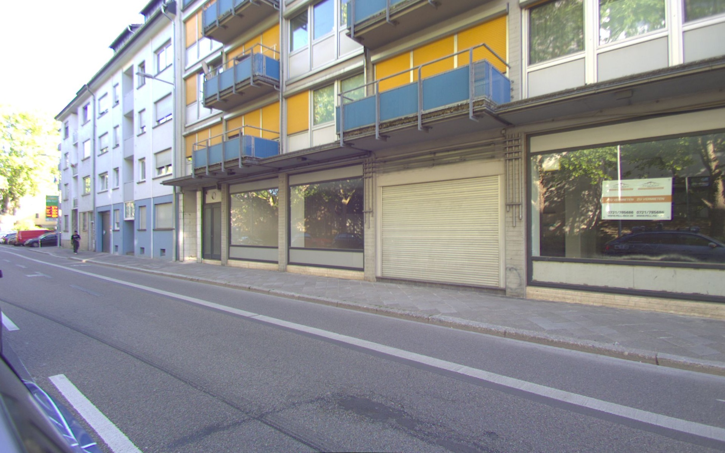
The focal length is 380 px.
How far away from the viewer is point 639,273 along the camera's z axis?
260 inches

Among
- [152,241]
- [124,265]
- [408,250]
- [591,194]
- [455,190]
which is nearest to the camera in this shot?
[455,190]

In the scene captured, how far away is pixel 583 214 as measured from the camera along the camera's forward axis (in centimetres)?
1188

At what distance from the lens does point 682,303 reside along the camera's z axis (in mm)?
6187

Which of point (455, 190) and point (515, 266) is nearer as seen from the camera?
point (515, 266)

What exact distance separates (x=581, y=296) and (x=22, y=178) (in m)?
96.9

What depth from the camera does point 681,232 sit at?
16.8 m

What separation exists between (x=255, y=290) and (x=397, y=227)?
4.15 m

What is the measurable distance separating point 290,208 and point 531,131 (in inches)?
319

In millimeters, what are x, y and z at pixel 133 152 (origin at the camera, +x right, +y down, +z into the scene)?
(-13699, -4344, 23152)

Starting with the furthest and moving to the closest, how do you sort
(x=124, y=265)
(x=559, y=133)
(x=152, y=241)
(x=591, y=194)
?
1. (x=152, y=241)
2. (x=124, y=265)
3. (x=591, y=194)
4. (x=559, y=133)

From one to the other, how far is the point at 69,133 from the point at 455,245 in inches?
1563

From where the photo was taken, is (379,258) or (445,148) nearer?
(445,148)

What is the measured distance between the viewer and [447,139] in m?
8.94

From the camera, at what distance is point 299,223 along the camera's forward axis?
13.5m

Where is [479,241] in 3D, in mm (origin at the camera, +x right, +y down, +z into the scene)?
(2775, 348, 8507)

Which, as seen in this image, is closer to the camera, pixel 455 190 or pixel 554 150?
pixel 554 150

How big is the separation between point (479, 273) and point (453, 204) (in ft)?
5.49

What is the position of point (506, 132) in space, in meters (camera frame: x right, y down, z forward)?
(3.18, -1.92, 8.03)

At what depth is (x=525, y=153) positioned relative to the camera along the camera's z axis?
785cm

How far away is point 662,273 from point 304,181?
9523 millimetres

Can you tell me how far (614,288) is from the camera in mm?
6792

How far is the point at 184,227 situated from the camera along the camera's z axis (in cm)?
1854
